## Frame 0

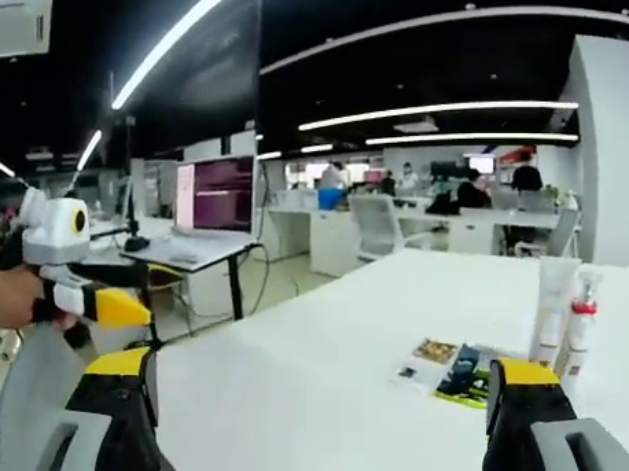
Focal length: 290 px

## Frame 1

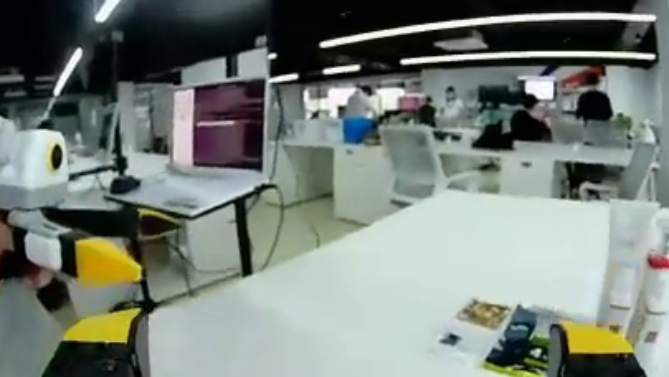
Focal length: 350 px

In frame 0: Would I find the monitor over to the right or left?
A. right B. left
B.
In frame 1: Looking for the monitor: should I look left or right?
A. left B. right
A.
